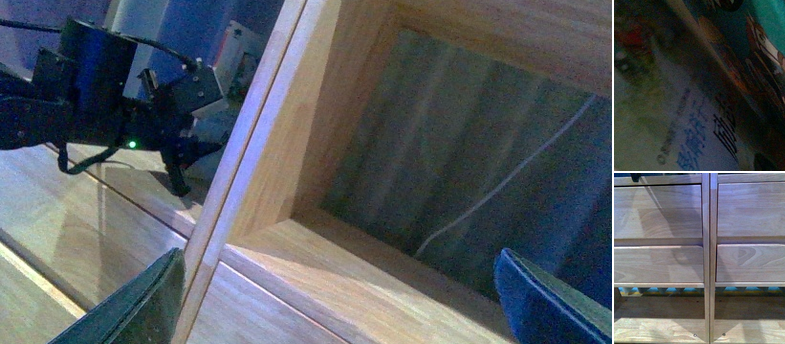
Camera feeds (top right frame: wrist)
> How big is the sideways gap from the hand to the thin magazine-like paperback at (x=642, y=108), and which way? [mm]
left by 27
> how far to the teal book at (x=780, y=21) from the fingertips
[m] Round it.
0.07
